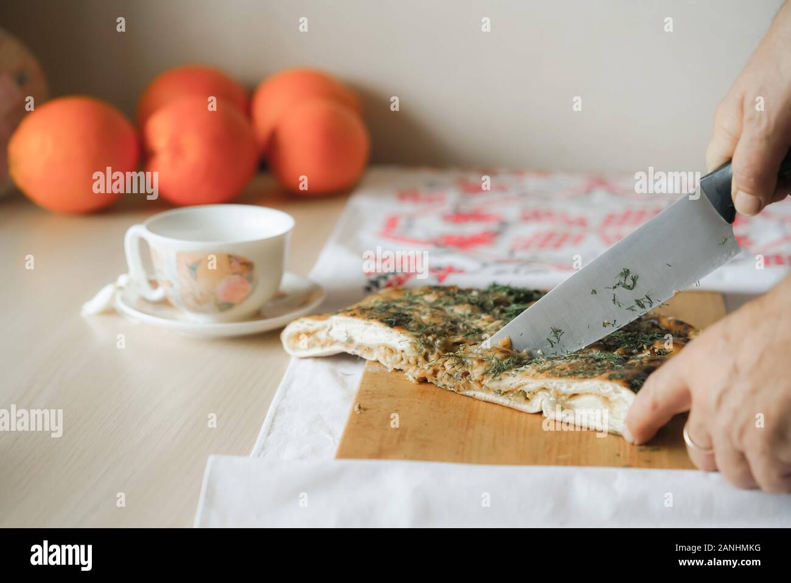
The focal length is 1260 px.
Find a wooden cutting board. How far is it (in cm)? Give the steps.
Position in the image: (493, 424)
Edge pixels: (342, 437), (683, 415)
Apparent span = sqrt((683 - 342)^2 + (437 - 415)^2) = 342 px
True span ≈ 18.6 cm
Depth = focal length * true span / apparent span = 1260 * 18.6 / 342 = 68.5 cm
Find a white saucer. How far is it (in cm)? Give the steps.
Position in the image: (263, 321)
Edge pixels: (121, 313), (320, 302)
Apparent span = sqrt((320 - 121)^2 + (313 - 302)^2) = 199 px
True span ≈ 13.2 cm
Depth = focal length * true span / apparent span = 1260 * 13.2 / 199 = 83.6 cm
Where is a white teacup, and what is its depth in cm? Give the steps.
Position in the image: (212, 258)
Edge pixels: (128, 263), (285, 253)
Apparent span = sqrt((285 - 128)^2 + (263 - 253)^2) = 157 px
True span ≈ 10.1 cm
Depth = focal length * true span / apparent span = 1260 * 10.1 / 157 = 81.1 cm
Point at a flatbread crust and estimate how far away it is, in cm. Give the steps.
Position in the image: (496, 371)
Edge pixels: (290, 323), (648, 374)
Apparent span = sqrt((648 - 290)^2 + (374 - 323)^2) = 362 px
True span ≈ 21.1 cm
Depth = focal length * true span / apparent span = 1260 * 21.1 / 362 = 73.4 cm
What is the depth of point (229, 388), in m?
0.762
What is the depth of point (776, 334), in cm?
60.7
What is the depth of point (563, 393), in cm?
68.7
